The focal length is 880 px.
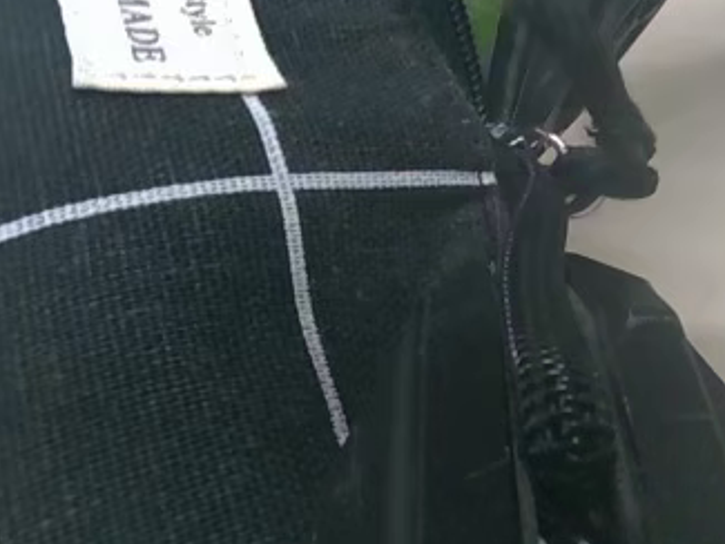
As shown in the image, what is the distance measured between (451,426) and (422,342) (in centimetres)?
1.4

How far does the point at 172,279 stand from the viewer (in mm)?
98

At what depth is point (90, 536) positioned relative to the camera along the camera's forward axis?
88mm

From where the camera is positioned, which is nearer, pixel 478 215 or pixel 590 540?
pixel 590 540

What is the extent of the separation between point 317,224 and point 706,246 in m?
0.140

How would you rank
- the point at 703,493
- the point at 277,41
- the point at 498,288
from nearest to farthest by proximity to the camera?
1. the point at 703,493
2. the point at 498,288
3. the point at 277,41

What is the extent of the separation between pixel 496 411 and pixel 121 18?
7.9 centimetres

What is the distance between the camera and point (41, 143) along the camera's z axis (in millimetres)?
110

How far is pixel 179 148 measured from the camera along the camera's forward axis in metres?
0.106

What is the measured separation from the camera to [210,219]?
10.0 cm

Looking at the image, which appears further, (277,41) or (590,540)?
(277,41)

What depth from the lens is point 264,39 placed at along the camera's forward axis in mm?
112

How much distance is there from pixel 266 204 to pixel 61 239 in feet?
0.078

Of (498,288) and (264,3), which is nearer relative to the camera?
(498,288)

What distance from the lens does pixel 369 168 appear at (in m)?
0.105

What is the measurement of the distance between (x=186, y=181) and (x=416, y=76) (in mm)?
33

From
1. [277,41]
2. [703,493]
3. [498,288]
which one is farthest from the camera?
[277,41]

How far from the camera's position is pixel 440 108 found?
112mm

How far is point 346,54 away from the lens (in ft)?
0.370

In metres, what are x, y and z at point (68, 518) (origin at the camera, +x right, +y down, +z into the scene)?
(-0.029, 0.024, 0.089)

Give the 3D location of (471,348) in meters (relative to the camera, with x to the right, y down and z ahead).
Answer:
(0.010, 0.007, 0.076)

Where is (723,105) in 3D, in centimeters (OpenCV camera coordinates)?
(10.7, -4.9, 24.9)
